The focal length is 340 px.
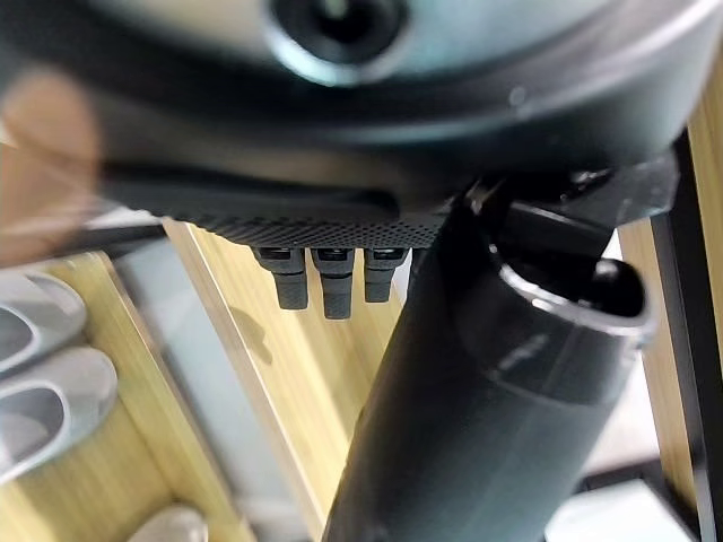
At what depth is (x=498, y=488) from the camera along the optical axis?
69mm

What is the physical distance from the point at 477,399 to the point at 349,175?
1.85 inches

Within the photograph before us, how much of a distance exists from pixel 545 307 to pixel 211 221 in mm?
72

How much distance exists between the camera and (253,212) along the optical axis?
77 millimetres

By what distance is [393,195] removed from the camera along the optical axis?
69mm

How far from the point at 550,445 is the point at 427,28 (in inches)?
2.77

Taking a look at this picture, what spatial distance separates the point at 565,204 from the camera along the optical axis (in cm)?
5.5

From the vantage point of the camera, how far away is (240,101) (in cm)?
5.3

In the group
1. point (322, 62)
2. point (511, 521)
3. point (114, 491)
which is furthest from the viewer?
point (114, 491)

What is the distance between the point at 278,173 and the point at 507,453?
0.221ft

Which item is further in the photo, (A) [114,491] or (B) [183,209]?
(A) [114,491]

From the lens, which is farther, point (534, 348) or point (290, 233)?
point (290, 233)

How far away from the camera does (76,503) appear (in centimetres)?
38.1

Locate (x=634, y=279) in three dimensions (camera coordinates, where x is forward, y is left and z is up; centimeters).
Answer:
(6.3, -4.7, 0.1)

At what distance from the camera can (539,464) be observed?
6.5 cm

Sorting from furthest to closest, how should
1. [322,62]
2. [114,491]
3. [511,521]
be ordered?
[114,491]
[511,521]
[322,62]

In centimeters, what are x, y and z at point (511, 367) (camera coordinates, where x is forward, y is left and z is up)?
(5.6, -2.2, -1.4)

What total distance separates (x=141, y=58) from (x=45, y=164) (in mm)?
29

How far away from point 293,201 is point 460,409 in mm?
53

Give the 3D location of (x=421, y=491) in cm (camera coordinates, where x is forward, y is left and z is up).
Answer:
(7.2, -0.9, -4.3)

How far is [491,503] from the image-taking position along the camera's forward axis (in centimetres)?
7.1

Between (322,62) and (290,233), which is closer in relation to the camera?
(322,62)

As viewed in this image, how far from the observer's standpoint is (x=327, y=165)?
0.201 ft
